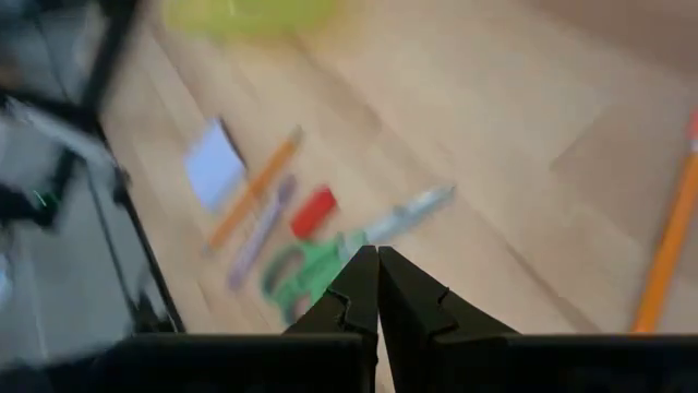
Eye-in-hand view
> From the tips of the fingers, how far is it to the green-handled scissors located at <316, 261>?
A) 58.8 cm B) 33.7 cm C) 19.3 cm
C
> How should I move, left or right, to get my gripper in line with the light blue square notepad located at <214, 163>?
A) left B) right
A
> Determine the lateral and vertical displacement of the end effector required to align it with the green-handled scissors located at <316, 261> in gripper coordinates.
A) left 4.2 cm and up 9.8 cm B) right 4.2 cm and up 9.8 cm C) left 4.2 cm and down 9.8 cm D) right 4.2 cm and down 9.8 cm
C
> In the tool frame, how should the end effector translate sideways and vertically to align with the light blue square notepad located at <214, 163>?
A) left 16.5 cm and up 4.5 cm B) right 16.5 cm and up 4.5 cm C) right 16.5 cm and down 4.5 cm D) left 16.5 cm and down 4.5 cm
D
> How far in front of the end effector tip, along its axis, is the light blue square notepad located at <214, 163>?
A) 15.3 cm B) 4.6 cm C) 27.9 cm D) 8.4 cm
C
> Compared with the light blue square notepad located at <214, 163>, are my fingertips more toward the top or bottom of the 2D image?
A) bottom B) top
A
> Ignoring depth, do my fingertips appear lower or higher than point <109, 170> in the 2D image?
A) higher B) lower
B
